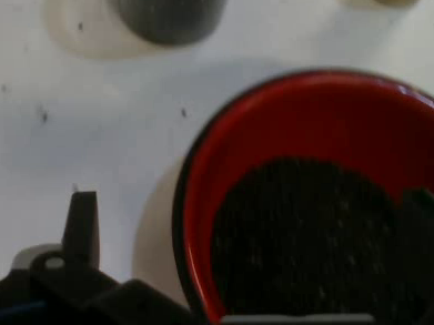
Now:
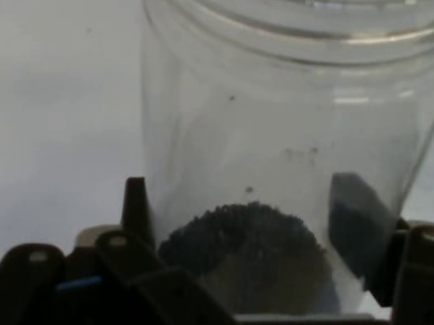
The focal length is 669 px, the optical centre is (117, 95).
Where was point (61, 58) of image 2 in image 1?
out of view
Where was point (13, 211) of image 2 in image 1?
out of view
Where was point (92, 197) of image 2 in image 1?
out of view
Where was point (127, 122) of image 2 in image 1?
out of view
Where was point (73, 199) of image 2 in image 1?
out of view
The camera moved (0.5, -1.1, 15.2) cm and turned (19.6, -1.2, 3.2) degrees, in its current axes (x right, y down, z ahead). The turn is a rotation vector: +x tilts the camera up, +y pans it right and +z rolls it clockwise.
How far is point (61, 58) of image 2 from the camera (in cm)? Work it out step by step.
Same point in image 1: out of view, so can't triangulate
Estimated depth: about 36.2 cm
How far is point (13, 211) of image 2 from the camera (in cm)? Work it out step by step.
Same point in image 1: out of view, so can't triangulate
Estimated depth: about 29.3 cm
